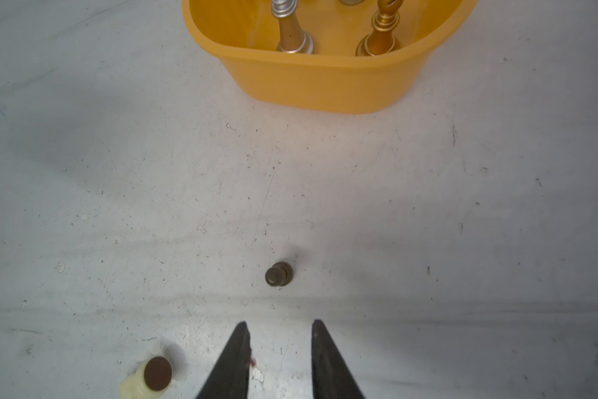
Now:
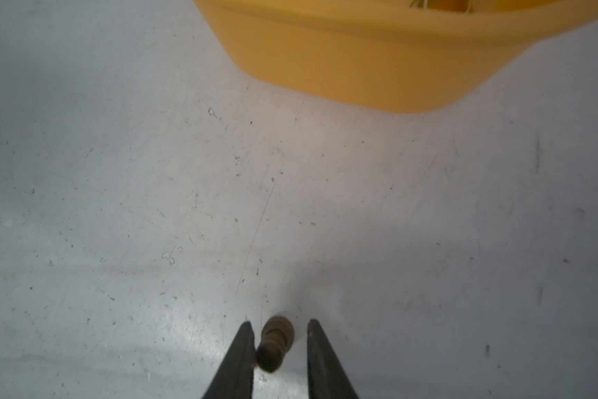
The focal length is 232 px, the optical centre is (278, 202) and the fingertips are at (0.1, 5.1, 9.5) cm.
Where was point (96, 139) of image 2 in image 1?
[147, 151]
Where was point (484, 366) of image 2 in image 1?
[427, 281]
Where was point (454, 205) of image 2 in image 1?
[399, 173]
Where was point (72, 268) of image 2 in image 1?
[132, 244]
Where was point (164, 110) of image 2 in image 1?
[195, 127]
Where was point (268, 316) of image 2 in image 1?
[274, 262]
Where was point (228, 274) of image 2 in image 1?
[245, 236]
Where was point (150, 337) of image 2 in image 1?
[190, 287]
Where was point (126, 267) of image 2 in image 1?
[171, 239]
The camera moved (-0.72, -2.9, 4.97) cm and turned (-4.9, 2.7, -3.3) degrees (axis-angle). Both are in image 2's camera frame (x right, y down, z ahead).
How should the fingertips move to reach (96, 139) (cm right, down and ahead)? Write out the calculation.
Same point in image 1: (147, 151)
Lens distortion: small
With the camera's turn undone = (147, 151) rotated by (4.9, -2.7, 3.3) degrees = (133, 120)
Shift in x = 133 - 96 = 37 px
Pixels from centre = 133 - 278 = -145 px
Depth = (focal length × move right - pixels from centre × move ahead) / shift = (232 × (-0.72) - (-145) × 4.97) / 37 = (-167.04 - (-720.65)) / 37 = 553.61 / 37 = 15.0 cm
Right of the camera ≈ -11.7 cm
Down from the camera ≈ -3.8 cm
From the fingertips = (right, down, depth) - fingertips = (-11.7, -3.8, 15.0) - (0.1, 5.1, 9.5) = (-11.8, -8.9, 5.5) cm
Is that point where the fingertips would close? no
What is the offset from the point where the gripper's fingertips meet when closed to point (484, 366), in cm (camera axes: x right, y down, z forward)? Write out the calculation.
Same point in image 1: (427, 281)
Lens distortion: small
With the camera's turn undone = (427, 281) rotated by (4.9, -2.7, 3.3) degrees = (405, 265)
Shift in y = 265 - 366 = -101 px
Pixels from centre = 265 - 202 = 63 px
Depth = (focal length × move down - pixels from centre × move ahead) / shift = (232 × (-2.9) - 63 × 4.97) / (-101) = (-672.8 - 313.11) / (-101) = -985.91 / (-101) = 9.8 cm
Right of the camera ≈ 8.7 cm
Down from the camera ≈ 6.4 cm
From the fingertips = (right, down, depth) - fingertips = (8.7, 6.4, 9.8) - (0.1, 5.1, 9.5) = (8.6, 1.3, 0.3) cm
Is that point where the fingertips would close? no
